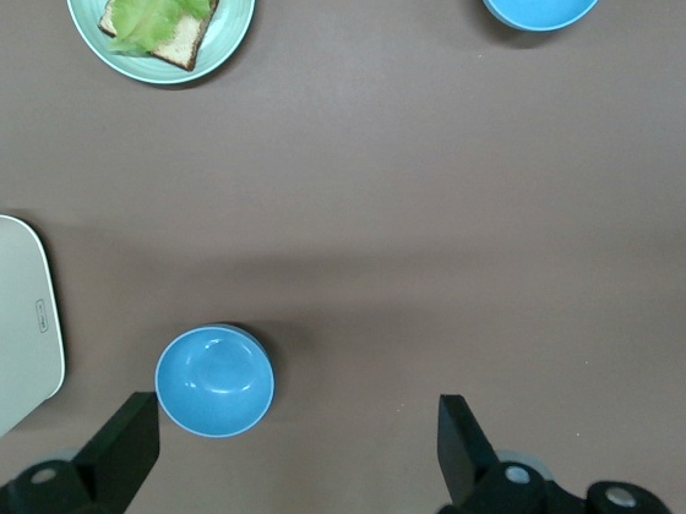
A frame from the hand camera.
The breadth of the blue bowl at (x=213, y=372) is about 5.4 inches.
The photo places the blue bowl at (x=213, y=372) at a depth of 23.2 inches.
